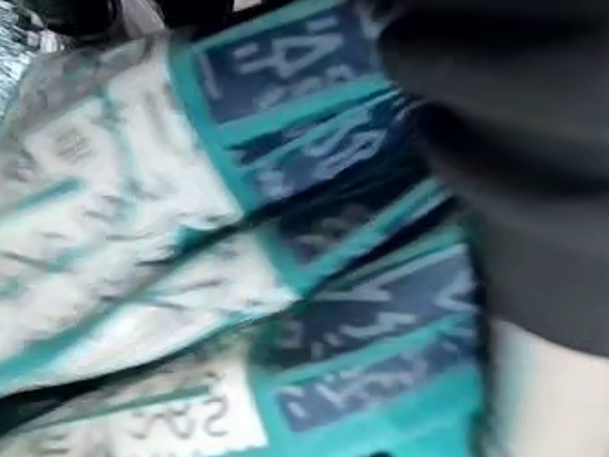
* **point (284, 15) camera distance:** 83 millimeters
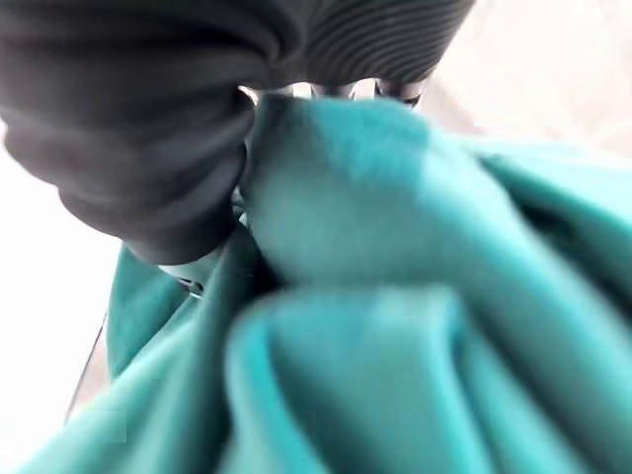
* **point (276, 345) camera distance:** 76 millimeters
